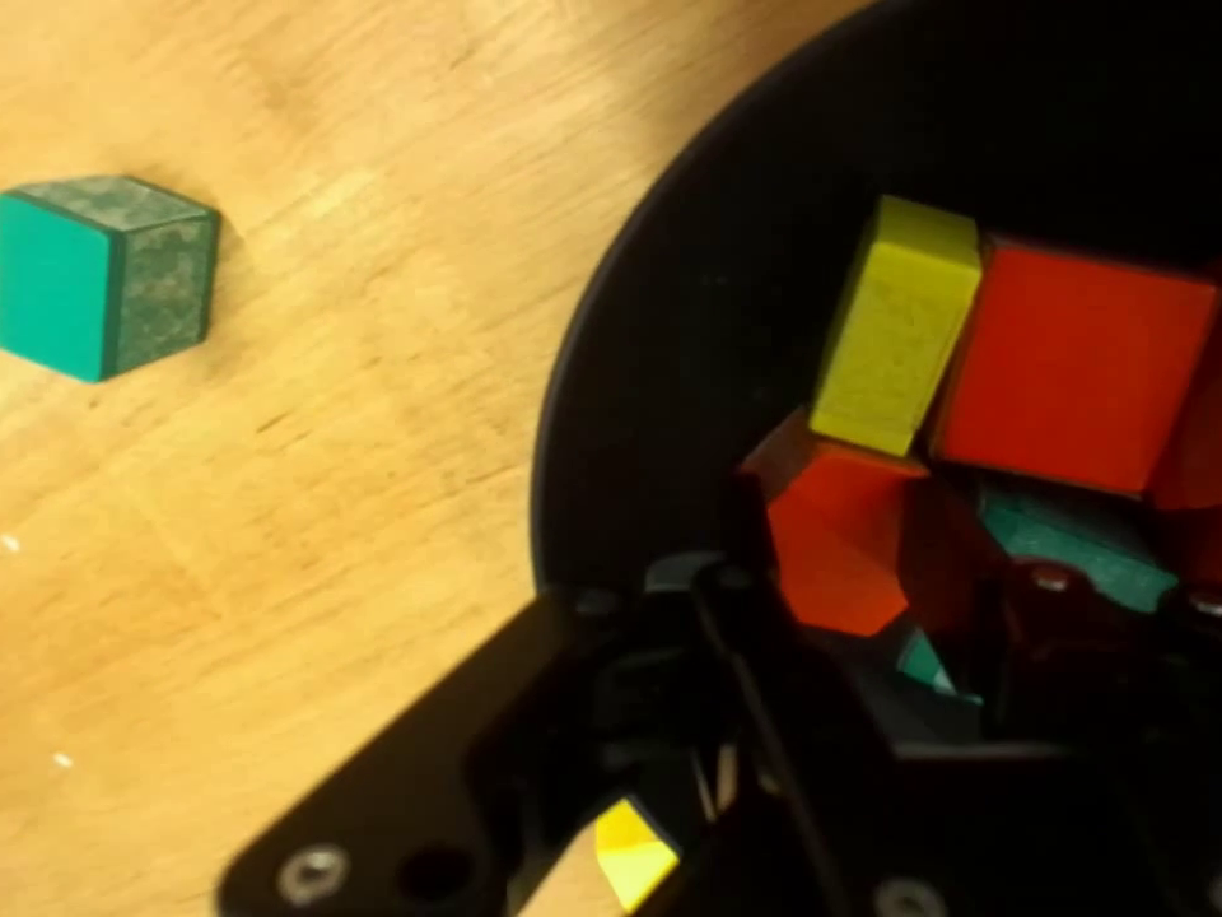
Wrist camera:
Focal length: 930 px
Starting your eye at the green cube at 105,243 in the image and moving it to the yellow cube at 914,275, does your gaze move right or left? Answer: right
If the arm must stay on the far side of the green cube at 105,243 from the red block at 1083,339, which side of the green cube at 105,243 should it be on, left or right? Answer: left
